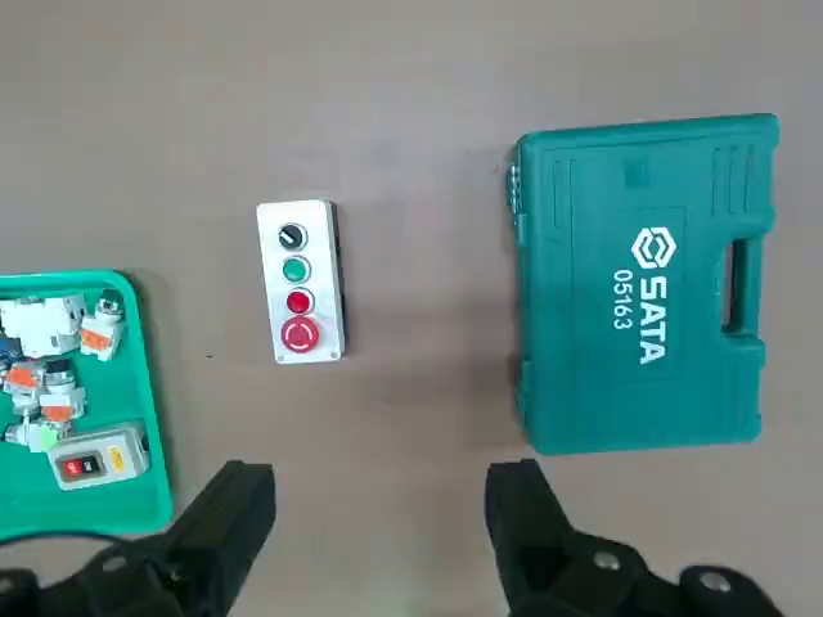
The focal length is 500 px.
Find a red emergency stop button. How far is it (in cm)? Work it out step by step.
Pixel: (298, 334)
Edge pixels: (287, 320), (314, 347)
Apparent span = √((314 - 287)² + (347 - 320)²) = 38 px
True span ≈ 3.9 cm
Depth = focal length × true span / apparent span = 500 × 3.9 / 38 = 51.3 cm
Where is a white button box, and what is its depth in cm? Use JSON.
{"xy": [298, 282], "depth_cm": 50.8}
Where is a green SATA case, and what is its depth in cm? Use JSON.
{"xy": [643, 284], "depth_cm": 50.9}
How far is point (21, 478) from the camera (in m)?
0.636
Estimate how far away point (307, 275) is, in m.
0.508
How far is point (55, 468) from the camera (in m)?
0.579
